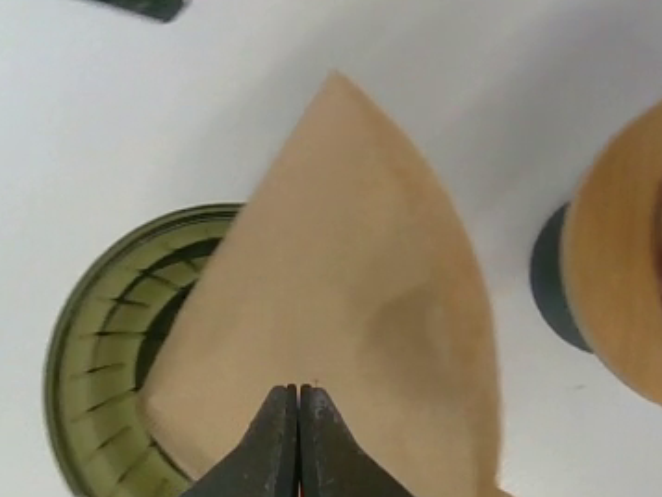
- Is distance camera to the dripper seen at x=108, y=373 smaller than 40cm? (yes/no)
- yes
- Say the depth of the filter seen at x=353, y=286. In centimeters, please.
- approx. 17.3cm
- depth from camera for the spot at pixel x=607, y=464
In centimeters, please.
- approx. 38.3cm
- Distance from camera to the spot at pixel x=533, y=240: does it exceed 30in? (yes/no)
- no
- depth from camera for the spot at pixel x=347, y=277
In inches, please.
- approx. 6.9in
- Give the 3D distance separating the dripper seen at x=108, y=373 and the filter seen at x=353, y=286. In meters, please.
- approx. 0.092m
